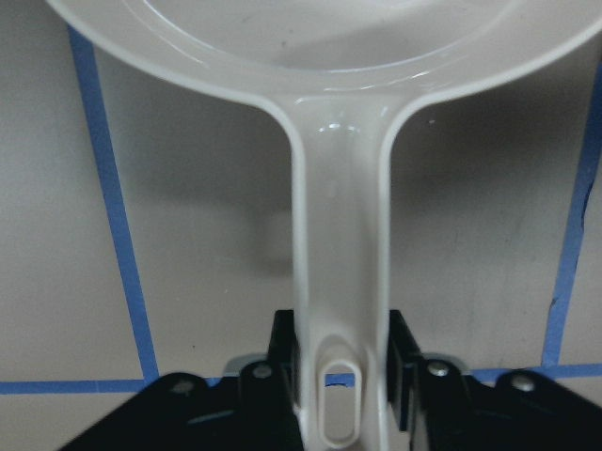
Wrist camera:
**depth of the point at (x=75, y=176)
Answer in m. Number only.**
0.218

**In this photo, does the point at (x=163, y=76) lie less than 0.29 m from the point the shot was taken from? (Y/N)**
Y

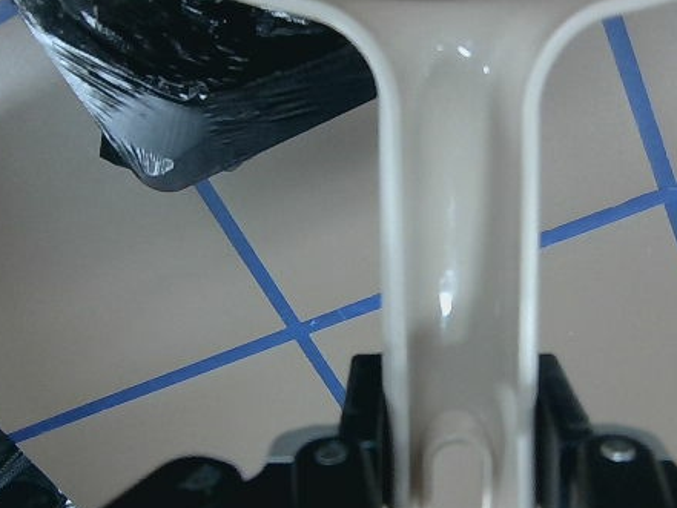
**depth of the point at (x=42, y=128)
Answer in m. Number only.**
0.407

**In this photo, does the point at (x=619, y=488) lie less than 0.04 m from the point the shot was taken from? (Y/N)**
N

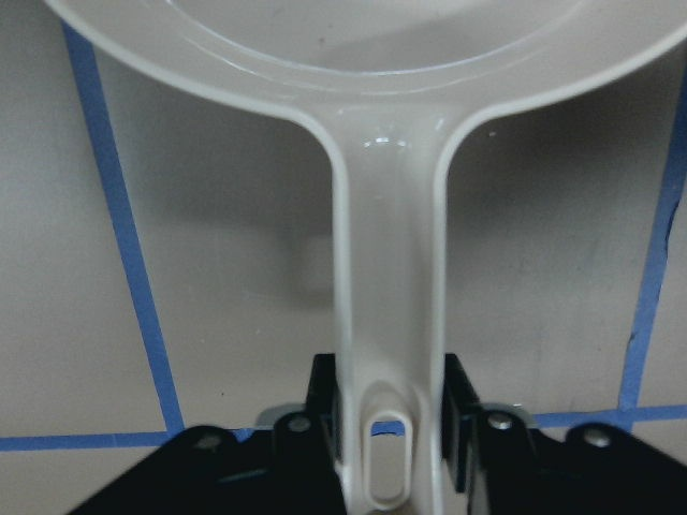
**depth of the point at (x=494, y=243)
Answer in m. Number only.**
0.223

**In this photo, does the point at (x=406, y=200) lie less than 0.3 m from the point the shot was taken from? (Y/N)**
Y

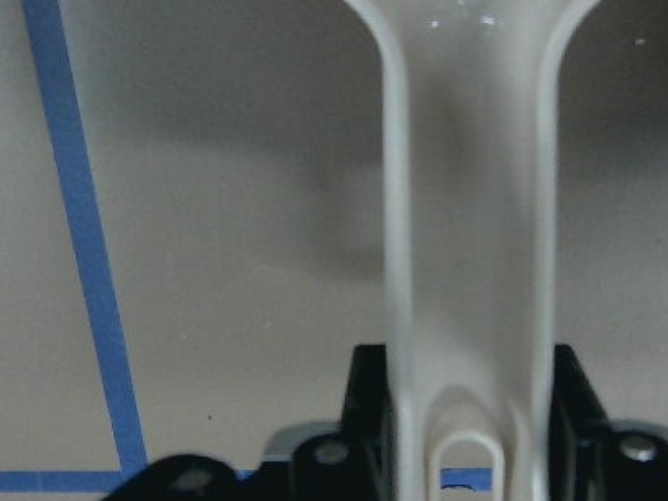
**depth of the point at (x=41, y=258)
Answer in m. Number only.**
0.242

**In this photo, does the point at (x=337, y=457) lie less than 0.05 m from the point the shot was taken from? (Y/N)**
N

